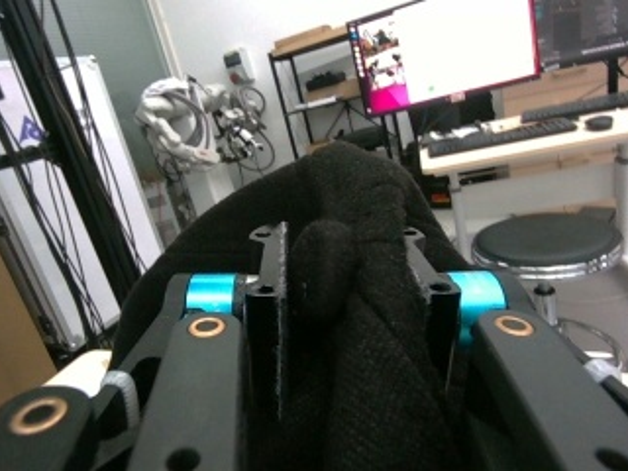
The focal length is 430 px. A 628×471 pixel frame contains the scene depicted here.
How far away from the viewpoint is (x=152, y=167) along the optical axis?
2871 mm

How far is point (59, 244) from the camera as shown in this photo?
1.257m

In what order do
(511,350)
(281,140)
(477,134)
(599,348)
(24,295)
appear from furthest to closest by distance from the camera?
(281,140) → (24,295) → (477,134) → (599,348) → (511,350)

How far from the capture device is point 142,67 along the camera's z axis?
3.100m

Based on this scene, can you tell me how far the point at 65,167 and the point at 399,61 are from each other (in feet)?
3.950

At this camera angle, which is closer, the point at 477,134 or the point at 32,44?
the point at 32,44

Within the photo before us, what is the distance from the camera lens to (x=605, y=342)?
138.4 cm

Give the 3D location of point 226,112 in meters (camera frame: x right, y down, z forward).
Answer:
(-0.627, -0.878, 3.020)

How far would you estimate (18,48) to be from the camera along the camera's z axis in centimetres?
117.3

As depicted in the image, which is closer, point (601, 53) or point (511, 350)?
point (511, 350)

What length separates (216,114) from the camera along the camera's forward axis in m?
3.015

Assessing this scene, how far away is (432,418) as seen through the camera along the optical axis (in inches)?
2.76

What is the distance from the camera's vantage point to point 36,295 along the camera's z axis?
6.363 feet

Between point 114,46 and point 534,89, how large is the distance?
2.619 meters

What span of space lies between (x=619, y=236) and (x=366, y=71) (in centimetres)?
100.6

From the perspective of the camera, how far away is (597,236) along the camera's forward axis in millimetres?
1020

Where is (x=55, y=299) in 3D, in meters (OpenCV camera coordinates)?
(-1.211, 0.299, 1.923)

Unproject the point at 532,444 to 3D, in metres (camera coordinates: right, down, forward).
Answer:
(0.026, 0.025, 0.053)

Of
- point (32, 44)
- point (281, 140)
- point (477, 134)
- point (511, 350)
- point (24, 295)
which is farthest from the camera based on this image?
point (281, 140)

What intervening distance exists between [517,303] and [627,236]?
1957 mm

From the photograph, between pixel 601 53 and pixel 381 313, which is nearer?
pixel 381 313

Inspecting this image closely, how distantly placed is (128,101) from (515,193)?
8.279 feet

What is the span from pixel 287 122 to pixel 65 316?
1993 mm
